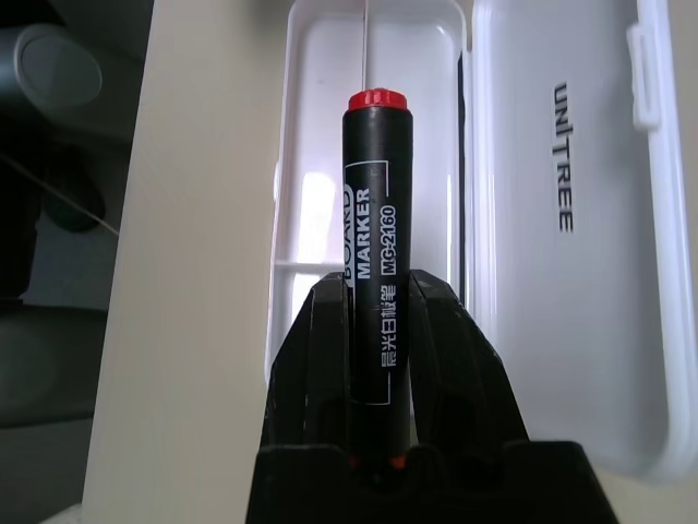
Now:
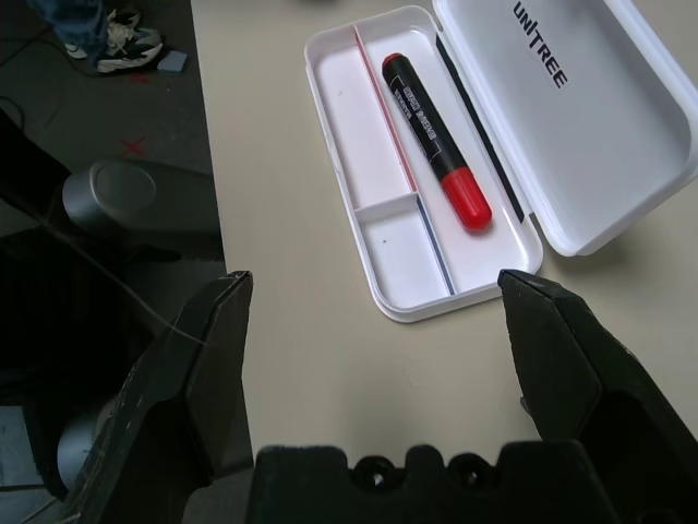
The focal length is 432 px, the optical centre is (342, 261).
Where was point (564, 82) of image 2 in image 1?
[569, 229]
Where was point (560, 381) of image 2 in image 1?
on the gripper
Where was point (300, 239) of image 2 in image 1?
[208, 265]
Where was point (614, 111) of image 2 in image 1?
[600, 319]
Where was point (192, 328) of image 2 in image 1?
on the gripper
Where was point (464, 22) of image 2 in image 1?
[499, 54]
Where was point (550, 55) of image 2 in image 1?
[568, 182]
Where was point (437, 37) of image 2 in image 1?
[461, 58]
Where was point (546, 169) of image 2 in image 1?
[507, 305]
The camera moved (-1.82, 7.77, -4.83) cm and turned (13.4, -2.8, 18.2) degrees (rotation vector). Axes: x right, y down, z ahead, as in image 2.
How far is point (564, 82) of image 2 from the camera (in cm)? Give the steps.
In image 1: (569, 229)
Lens distortion: small
Corrected for the turn = (569, 229) rotated by (-13.4, 2.8, -18.2) degrees = (588, 255)
Parallax in y = 255 - 82 = 173 px
Pixels from centre = 255 - 261 = -6 px
Depth = (focal length * move down - pixels from centre * move ahead) / parallax = (432 * 7.77 - (-6) * (-4.83)) / 173 = (3356.64 - 28.98) / 173 = 3327.66 / 173 = 19.2 cm
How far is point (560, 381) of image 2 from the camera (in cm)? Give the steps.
In image 1: it moves with the camera, so can't triangulate
Depth by eye ≈ 8.9 cm
